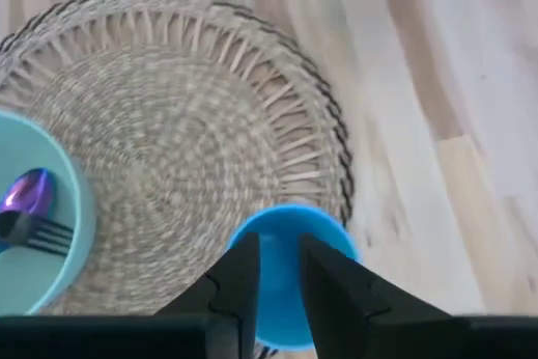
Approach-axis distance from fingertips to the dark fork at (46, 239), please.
0.140 m
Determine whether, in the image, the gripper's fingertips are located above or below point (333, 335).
above
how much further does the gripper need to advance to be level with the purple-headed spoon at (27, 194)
0.147 m
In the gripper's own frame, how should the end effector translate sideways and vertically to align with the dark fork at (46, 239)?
0.172 m left and 0.076 m down
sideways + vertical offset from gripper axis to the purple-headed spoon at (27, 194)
0.184 m left and 0.041 m down
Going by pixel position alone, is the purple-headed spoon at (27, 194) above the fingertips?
yes
